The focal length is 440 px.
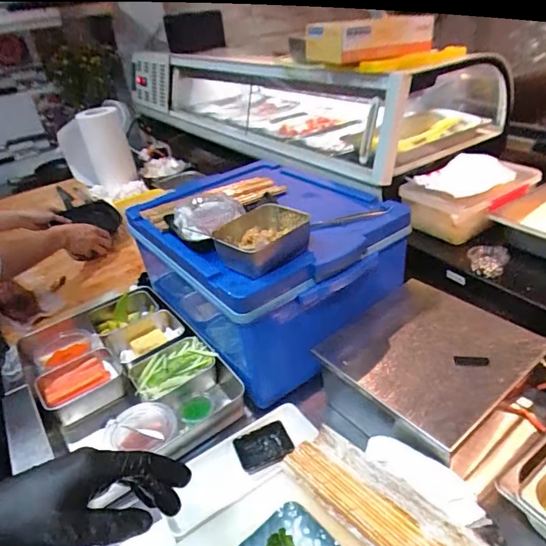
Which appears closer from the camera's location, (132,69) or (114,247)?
(114,247)

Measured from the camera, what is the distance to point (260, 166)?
99.0 centimetres

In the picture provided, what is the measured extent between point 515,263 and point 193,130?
1153 mm

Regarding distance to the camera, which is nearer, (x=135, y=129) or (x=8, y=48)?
(x=8, y=48)

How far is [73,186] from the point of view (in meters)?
1.637

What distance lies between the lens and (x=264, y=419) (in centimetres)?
70.4

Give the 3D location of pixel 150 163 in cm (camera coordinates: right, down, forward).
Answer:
(-45.1, -40.0, 161.2)

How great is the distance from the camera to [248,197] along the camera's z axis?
0.870m

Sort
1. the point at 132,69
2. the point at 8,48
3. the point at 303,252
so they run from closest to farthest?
the point at 303,252 < the point at 132,69 < the point at 8,48

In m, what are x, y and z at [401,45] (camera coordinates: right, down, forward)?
(0.268, -0.475, 0.918)

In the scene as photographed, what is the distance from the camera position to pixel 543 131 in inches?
94.12

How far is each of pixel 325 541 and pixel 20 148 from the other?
193.8cm

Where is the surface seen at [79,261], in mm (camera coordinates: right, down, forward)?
(-512, -30, 1161)

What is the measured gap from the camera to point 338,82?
3.259 feet

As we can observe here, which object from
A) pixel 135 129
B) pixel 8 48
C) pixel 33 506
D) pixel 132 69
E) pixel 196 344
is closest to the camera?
pixel 33 506

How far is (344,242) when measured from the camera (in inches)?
27.05

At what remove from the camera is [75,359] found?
2.756 feet

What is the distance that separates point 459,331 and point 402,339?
85mm

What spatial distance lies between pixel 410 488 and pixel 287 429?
0.216 metres

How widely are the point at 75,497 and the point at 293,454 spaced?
1.167 ft

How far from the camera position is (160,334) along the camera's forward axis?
34.62 inches

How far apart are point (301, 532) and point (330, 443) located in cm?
13.1

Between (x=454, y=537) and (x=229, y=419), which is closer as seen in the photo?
(x=454, y=537)
